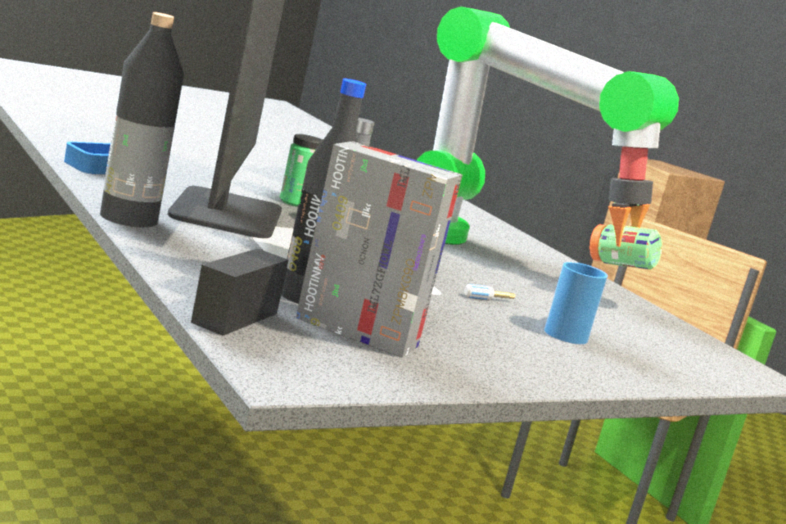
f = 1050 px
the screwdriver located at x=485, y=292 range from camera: 1.6 metres
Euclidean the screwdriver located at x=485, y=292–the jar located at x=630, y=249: 0.3 metres
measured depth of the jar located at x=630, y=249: 1.7 metres
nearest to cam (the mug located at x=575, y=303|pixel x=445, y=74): the mug located at x=575, y=303
